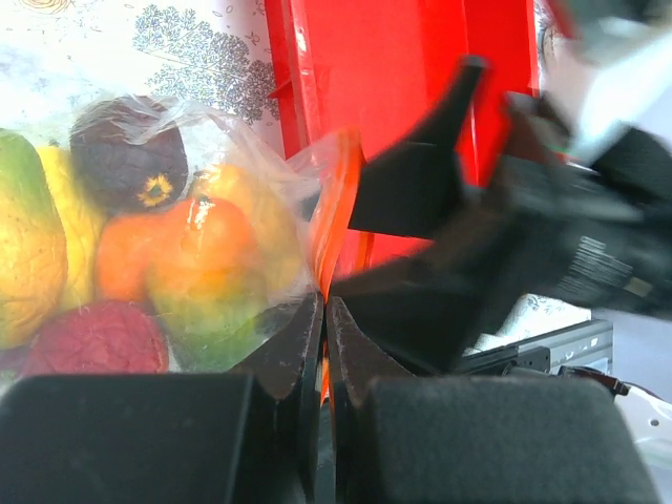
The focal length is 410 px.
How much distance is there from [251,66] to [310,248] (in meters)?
0.264

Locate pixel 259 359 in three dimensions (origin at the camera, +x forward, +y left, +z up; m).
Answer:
(0.086, 0.014, -0.022)

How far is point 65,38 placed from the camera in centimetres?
27.7

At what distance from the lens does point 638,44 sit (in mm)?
122

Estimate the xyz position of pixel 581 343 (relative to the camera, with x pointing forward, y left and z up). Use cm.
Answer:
(65.4, -40.7, -14.1)

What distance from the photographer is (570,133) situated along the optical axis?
0.473 ft

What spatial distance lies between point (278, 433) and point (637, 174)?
16.5 cm

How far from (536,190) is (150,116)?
0.870 feet

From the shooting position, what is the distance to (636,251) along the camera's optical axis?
14.6 centimetres

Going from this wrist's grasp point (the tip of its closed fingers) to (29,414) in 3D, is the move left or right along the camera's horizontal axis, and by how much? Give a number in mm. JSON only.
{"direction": "left", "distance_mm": 21}

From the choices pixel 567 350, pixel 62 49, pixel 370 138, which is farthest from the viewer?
pixel 567 350

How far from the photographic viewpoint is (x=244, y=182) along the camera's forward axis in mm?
251

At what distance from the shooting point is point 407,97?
434mm

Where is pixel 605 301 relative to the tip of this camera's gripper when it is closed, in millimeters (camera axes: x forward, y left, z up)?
(8, -108, 0)

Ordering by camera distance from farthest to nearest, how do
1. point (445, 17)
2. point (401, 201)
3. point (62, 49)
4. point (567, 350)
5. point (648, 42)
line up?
1. point (567, 350)
2. point (445, 17)
3. point (62, 49)
4. point (401, 201)
5. point (648, 42)

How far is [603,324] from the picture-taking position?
2.264ft

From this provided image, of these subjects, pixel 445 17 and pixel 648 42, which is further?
pixel 445 17

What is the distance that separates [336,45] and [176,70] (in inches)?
6.06

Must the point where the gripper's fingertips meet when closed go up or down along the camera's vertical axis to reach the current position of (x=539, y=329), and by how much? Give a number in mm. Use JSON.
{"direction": "down", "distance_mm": 88}

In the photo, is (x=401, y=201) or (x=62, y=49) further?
(x=62, y=49)

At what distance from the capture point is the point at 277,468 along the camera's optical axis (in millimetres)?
51

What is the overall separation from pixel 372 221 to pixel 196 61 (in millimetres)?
204

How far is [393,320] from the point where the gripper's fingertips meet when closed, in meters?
0.026

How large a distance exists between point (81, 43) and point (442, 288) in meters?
0.299

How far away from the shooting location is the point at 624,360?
0.691m

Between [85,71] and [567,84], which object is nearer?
[567,84]

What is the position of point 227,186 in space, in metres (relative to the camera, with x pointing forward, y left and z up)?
(0.248, 0.060, 0.042)
